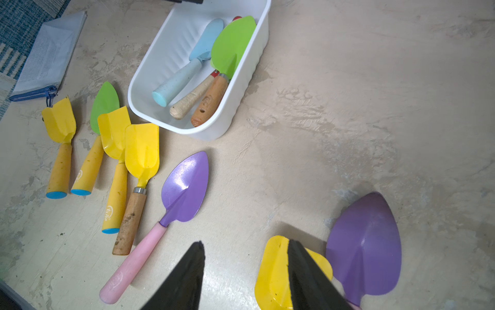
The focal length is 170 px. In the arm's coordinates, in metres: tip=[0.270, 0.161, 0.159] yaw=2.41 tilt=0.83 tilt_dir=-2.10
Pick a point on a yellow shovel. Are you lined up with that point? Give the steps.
Yellow shovel: at (270, 270)
Going straight down, the gripper lands at: (268, 234)
Offset right in the picture ≈ 0.002 m
Offset up in the picture ≈ -0.037 m
Picture right, in the arm's axes = (cos(yaw), sin(yaw)) = (cos(2.41), sin(2.41)) = (-0.744, 0.668)
Picture up, in the arm's axes = (-sin(yaw), cos(yaw)) = (-0.668, -0.744)
Move = offset right × picture right + offset up × picture up = 0.002 × (-0.744, 0.668) + (-0.037) × (-0.668, -0.744) = (0.023, 0.029) m
Target = tip + move = (0.270, 0.161) + (0.023, 0.029) = (0.293, 0.190) m
Distance to move = √(0.023² + 0.029²) = 0.037 m
Lined up (within 0.02 m)? 0.037 ≥ 0.02, so no
